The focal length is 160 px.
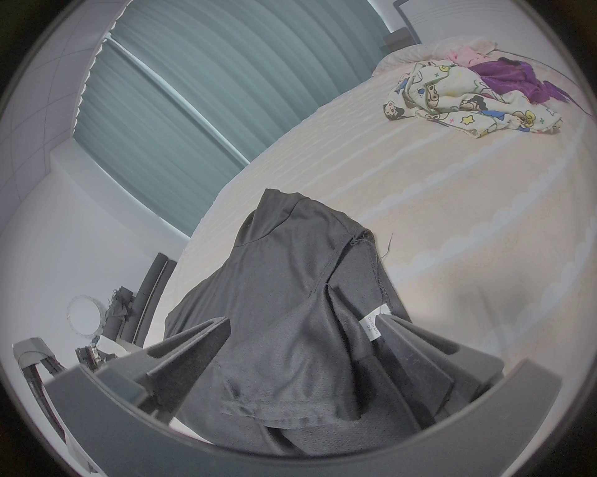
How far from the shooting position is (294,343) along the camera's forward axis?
13.1 centimetres

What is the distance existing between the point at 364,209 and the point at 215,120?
64.34 inches

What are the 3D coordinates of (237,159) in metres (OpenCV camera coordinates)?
(-0.603, -0.776, 1.439)

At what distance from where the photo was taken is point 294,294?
0.169 meters

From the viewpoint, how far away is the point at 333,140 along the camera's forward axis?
0.374 metres

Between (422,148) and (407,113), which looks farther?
(407,113)

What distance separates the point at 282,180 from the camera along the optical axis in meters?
0.422

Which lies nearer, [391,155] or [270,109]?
[391,155]

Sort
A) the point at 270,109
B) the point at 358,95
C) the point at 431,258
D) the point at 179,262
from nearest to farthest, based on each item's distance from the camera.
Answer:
the point at 431,258, the point at 358,95, the point at 179,262, the point at 270,109

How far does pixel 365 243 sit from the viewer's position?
0.148 m

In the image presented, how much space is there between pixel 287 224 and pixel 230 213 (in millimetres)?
414

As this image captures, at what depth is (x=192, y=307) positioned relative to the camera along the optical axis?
12.08 inches

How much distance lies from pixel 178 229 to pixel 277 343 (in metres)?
2.649

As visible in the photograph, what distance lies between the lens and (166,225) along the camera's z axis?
1.938 meters

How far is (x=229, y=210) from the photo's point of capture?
639 millimetres

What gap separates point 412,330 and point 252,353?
0.528 feet

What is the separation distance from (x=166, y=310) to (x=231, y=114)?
1509 mm

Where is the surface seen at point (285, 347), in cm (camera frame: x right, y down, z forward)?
(-1.2, 10.2, 13.4)

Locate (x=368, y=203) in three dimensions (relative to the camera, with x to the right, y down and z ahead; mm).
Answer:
(85, -42, 183)

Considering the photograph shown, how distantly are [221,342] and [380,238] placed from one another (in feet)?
0.513

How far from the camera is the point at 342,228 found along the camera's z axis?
17.3 cm

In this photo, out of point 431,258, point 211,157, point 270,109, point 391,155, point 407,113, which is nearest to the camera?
point 431,258

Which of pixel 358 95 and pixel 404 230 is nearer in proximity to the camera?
pixel 404 230
